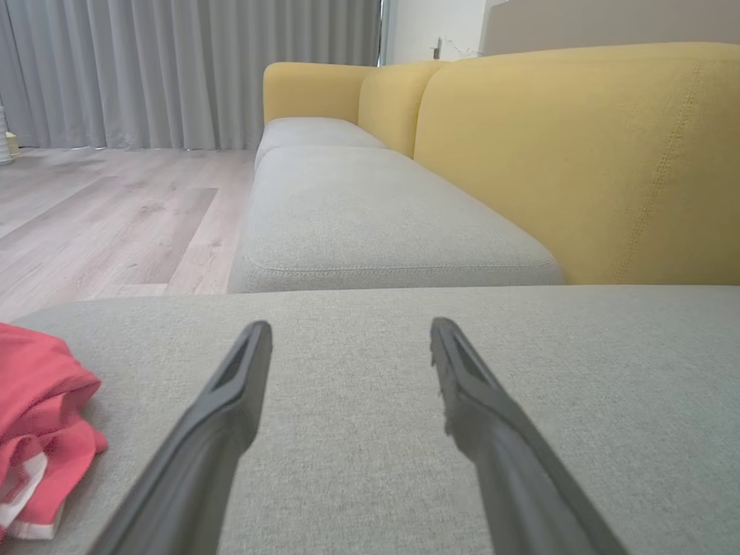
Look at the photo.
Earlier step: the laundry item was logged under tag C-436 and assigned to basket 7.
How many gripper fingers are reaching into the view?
There are two gripper fingers.
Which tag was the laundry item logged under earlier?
It was logged under tag C-436.
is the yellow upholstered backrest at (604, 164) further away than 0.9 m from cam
no
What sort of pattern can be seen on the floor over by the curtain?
Wood-grain planks
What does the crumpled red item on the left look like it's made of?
Fabric
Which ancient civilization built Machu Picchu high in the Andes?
The Inca civilization built Machu Picchu.
